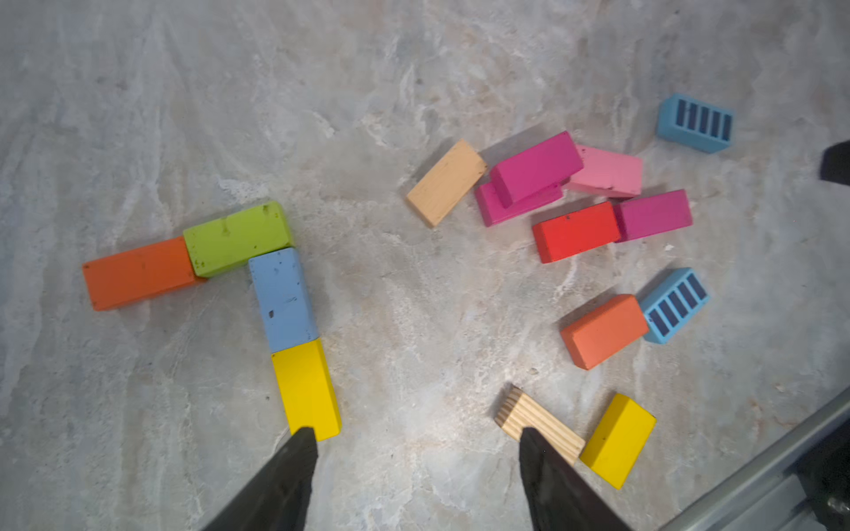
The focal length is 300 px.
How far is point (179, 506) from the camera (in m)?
0.196
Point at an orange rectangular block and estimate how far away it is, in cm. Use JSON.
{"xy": [603, 332], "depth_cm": 22.4}
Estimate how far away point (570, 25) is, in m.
0.253
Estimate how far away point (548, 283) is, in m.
0.236
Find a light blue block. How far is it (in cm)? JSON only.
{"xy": [276, 268], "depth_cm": 19.8}
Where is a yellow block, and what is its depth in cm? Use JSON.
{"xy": [615, 445], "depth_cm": 22.1}
